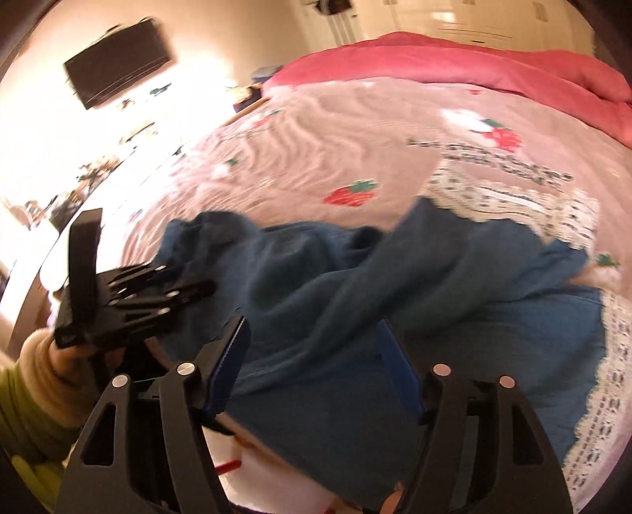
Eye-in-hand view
Could you figure out which of the spot at (519, 211) and the spot at (419, 330) is farther away?

the spot at (519, 211)

Does the gap between the lens and the spot at (199, 267) exceed 200 mm?

yes

Who's closer to the camera, the spot at (348, 245) or the spot at (211, 225)?

the spot at (348, 245)

What's the distance from my viewpoint to the spot at (352, 355)? Use millimetres.

141 mm

What is the distance between the spot at (348, 245) and the spot at (419, 330), measured point to point? Use millimetres.

76 mm

How far apart are the spot at (519, 211) and the spot at (173, 304) in real space, point to point? Use millimetres.

342 mm

What depth would a depth sensor at the camera report for the spot at (173, 304)? Use millimetres.

188 mm

